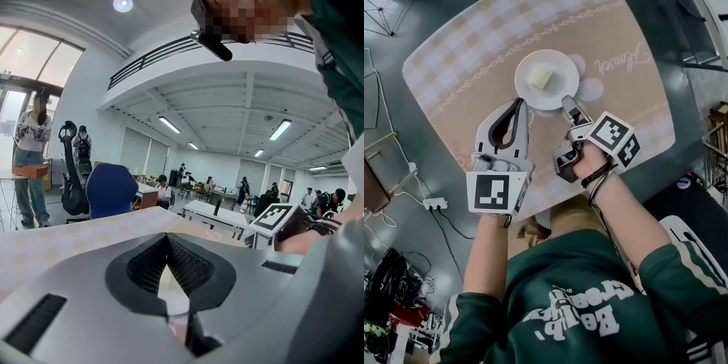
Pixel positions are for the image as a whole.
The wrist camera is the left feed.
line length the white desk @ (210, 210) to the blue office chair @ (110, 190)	1.1m
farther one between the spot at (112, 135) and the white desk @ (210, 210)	the spot at (112, 135)
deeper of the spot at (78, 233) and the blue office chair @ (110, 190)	the blue office chair @ (110, 190)
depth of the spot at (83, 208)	0.7m
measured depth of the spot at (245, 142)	4.0m
